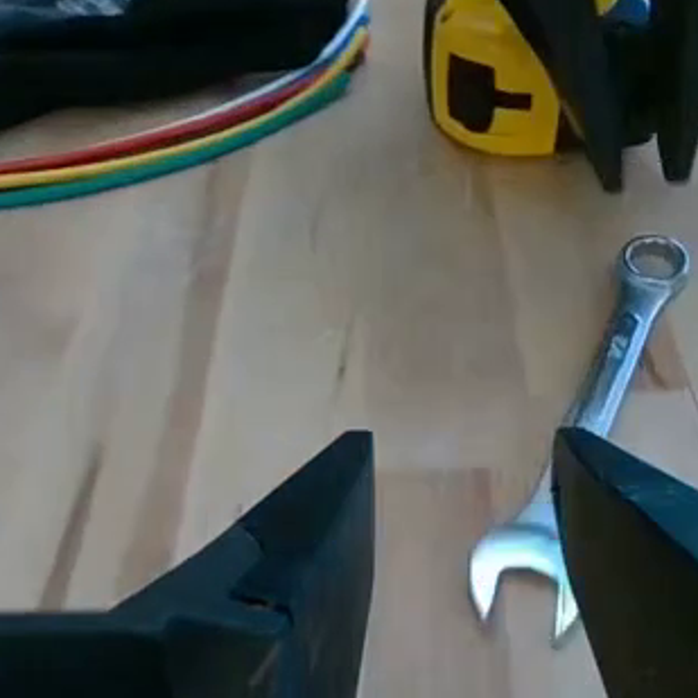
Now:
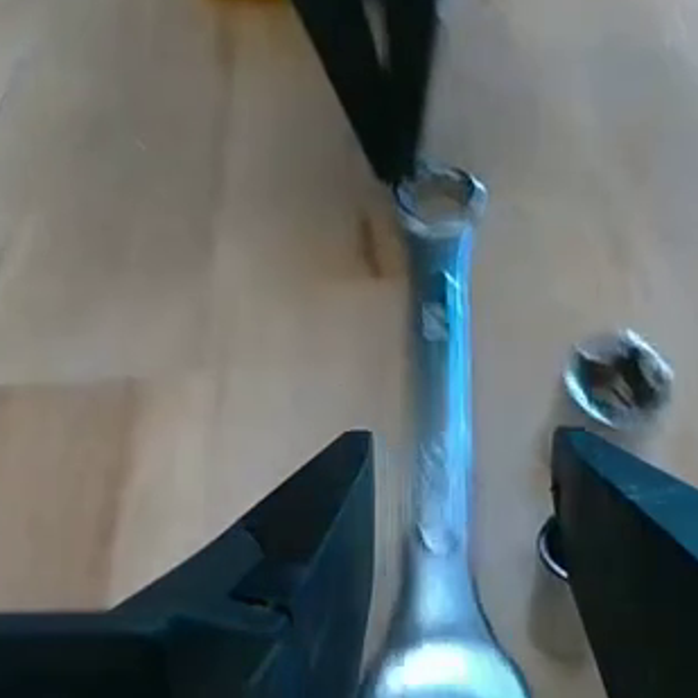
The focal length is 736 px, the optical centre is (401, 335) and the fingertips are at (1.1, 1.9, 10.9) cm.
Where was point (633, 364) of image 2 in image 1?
out of view
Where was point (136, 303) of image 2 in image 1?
[467, 407]
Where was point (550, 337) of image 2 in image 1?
out of view
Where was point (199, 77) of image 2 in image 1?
[471, 222]
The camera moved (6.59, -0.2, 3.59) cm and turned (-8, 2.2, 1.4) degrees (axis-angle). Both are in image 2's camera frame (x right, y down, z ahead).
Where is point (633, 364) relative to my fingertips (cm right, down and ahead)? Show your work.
Match in image 1: out of view, so can't triangulate
Depth by eye ≈ 11.5 cm
Right of the camera = (x - centre x) × depth / focal length = (633 - 401) × 11.5 / 736 = 3.6 cm
Down from the camera = (y - centre y) × depth / focal length = (364 - 335) × 11.5 / 736 = 0.5 cm
Offset = (right, down, depth) - fingertips = (3.6, 0.5, 11.5) - (1.1, 1.9, 10.9) = (2.5, -1.4, 0.6) cm
Between the fingers? maybe
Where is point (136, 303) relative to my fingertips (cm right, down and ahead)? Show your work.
Match in image 1: (467, 407)
Lens distortion: small
With the camera's turn undone = (467, 407) rotated by (8, -2.2, -1.4) degrees = (439, 303)
Shift in x = 439 - 136 = 303 px
Pixels from centre = 439 - 401 = 38 px
Depth = (focal length × move right - pixels from centre × move ahead) / shift = (736 × 6.59 - 38 × 3.59) / 303 = (4850.24 - 136.42) / 303 = 4713.82 / 303 = 15.6 cm
Right of the camera = (x - centre x) × depth / focal length = (136 - 401) × 15.6 / 736 = -5.6 cm
Down from the camera = (y - centre y) × depth / focal length = (303 - 335) × 15.6 / 736 = -0.7 cm
Offset = (right, down, depth) - fingertips = (-5.6, -0.7, 15.6) - (1.1, 1.9, 10.9) = (-6.7, -2.6, 4.7) cm
Between the fingers? no
